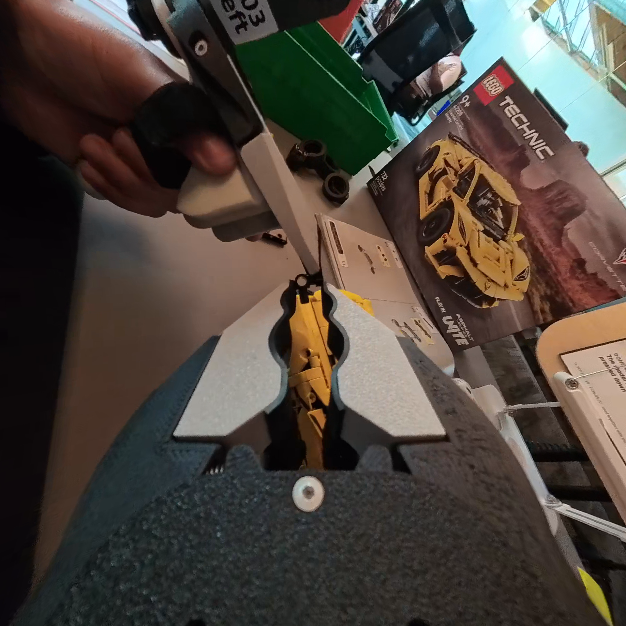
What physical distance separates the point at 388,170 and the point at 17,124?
519 millimetres

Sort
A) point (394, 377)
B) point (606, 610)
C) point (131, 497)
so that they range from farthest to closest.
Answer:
point (606, 610) > point (394, 377) > point (131, 497)

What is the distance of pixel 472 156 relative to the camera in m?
0.422

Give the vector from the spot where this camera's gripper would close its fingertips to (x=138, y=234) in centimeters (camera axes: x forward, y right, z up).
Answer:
(5.7, -13.8, 4.7)

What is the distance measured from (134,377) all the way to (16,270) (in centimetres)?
8.1

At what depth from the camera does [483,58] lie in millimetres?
3795

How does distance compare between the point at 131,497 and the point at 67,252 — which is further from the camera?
the point at 67,252

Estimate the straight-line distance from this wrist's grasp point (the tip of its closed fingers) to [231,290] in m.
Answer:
0.114

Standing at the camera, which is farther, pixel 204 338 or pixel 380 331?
pixel 204 338

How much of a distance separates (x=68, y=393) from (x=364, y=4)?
13.388 ft

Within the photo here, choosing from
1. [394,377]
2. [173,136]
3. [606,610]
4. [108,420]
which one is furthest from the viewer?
[606,610]

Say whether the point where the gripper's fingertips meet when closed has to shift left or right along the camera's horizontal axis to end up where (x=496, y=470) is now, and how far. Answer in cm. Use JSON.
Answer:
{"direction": "right", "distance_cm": 4.0}

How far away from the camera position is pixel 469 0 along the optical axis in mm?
4012

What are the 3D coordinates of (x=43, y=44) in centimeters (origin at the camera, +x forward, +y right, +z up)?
(11.5, -11.8, 11.8)

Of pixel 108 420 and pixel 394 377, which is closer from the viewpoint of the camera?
pixel 394 377

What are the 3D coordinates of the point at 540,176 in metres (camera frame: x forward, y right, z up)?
(0.369, 0.319, 0.192)

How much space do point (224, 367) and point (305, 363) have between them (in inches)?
4.91

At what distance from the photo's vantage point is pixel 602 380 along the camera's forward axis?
0.307 m

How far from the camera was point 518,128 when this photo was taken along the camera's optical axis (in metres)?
0.382

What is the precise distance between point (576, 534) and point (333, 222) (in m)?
2.722

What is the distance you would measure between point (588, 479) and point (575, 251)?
123.60 inches

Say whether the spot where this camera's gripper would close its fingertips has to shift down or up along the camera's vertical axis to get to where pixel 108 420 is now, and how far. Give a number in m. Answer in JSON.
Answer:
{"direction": "down", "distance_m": 0.076}

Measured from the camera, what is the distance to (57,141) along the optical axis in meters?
0.147

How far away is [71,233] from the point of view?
0.170m

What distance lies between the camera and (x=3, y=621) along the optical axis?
0.322 ft

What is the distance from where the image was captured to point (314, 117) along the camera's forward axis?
1.396 ft

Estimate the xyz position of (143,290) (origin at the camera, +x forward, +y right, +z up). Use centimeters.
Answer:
(19.2, -12.4, 1.6)
